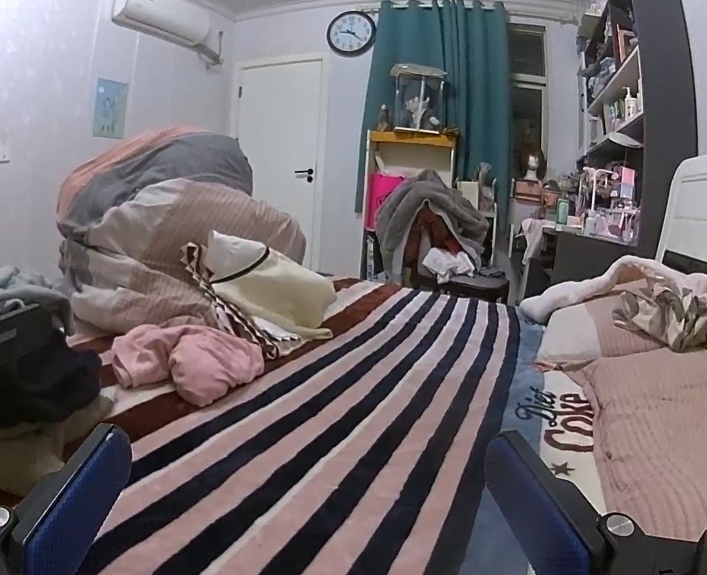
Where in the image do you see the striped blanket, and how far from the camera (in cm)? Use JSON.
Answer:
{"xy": [314, 447], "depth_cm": 52.1}

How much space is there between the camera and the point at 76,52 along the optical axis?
6.388 ft

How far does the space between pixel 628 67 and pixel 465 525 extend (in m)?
1.94

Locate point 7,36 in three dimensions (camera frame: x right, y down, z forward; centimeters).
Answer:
(-185.2, -146.3, 144.4)

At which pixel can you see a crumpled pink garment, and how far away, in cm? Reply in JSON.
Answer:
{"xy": [191, 359], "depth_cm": 59.7}

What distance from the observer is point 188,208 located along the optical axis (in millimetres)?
821

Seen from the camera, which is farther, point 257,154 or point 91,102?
point 257,154

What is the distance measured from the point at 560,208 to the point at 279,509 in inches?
62.87

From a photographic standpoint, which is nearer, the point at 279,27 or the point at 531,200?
the point at 531,200

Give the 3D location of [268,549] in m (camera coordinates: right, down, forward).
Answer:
(-0.072, 0.240, 0.330)

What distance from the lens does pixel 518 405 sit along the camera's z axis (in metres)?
0.69

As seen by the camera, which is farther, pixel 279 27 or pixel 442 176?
pixel 279 27

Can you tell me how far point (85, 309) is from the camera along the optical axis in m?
0.74

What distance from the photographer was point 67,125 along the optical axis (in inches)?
80.43

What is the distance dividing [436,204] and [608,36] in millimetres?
1340

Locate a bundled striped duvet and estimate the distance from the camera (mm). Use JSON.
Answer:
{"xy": [171, 225], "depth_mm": 802}

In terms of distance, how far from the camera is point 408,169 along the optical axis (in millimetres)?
3001

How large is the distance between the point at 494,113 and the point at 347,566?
9.937ft

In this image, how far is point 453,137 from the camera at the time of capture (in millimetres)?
2794

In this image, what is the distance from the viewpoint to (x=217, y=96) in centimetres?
339.9
